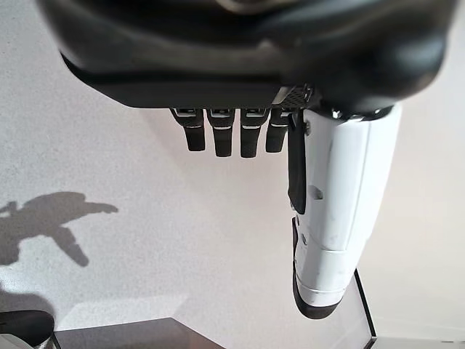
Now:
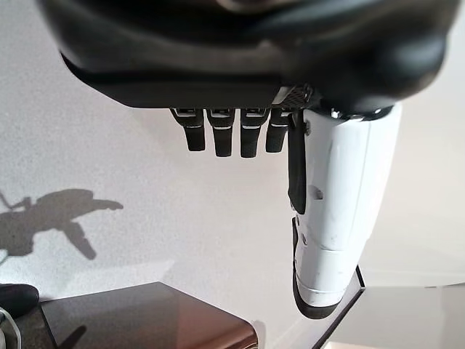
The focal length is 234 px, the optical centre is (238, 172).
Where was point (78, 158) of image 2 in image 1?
[106, 182]
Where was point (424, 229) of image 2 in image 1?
[440, 277]
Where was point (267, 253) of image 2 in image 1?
[278, 292]
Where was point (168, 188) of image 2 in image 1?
[187, 217]
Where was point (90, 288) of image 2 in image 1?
[103, 320]
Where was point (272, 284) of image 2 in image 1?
[283, 328]
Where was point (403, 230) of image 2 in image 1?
[418, 276]
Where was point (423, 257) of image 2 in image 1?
[440, 308]
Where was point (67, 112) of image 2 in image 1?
[102, 137]
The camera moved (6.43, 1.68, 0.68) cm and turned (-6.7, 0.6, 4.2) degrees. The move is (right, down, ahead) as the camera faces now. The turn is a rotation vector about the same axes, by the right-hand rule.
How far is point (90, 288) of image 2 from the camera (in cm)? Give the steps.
Same point in image 1: (103, 320)
Lens distortion: small
With the camera's turn undone = (103, 320) rotated by (6.7, -0.6, -4.2) degrees = (118, 294)
Disparity in x = 118 - 90 = 28 px
Pixels from centre = 118 - 238 = -120 px
Depth = (focal length * move right - pixels from centre * move ahead) / disparity = (234 * 6.43 - (-120) * 0.68) / 28 = (1504.62 - (-81.6)) / 28 = 1586.22 / 28 = 56.7 cm
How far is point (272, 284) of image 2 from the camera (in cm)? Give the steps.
Same point in image 1: (283, 328)
Lens distortion: small
With the camera's turn undone = (283, 328) rotated by (6.7, -0.6, -4.2) degrees = (287, 288)
Disparity in x = 287 - 272 = 15 px
Pixels from centre = 287 - 238 = 49 px
Depth = (focal length * move right - pixels from centre * move ahead) / disparity = (234 * 6.43 - 49 * 0.68) / 15 = (1504.62 - 33.32) / 15 = 1471.3 / 15 = 98.1 cm
